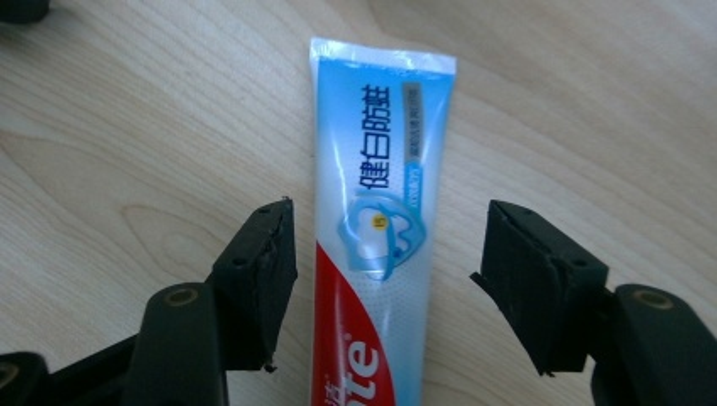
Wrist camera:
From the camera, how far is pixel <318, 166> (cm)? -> 13.3 centimetres
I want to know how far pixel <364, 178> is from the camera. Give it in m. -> 0.130 metres
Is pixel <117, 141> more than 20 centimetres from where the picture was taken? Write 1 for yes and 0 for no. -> 0
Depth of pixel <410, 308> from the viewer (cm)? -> 12.7 centimetres
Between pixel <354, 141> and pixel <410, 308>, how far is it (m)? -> 0.062 metres
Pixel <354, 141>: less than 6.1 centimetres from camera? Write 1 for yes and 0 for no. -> 0
